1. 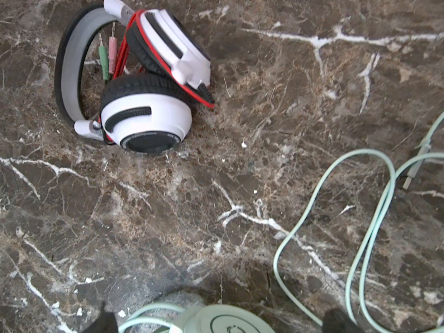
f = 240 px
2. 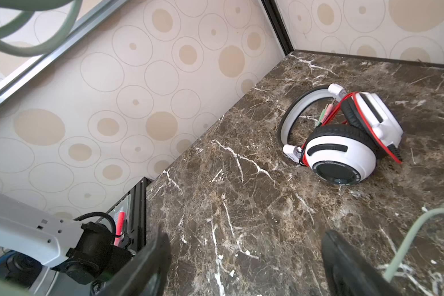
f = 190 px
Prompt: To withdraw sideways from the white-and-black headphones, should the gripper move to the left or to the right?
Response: left

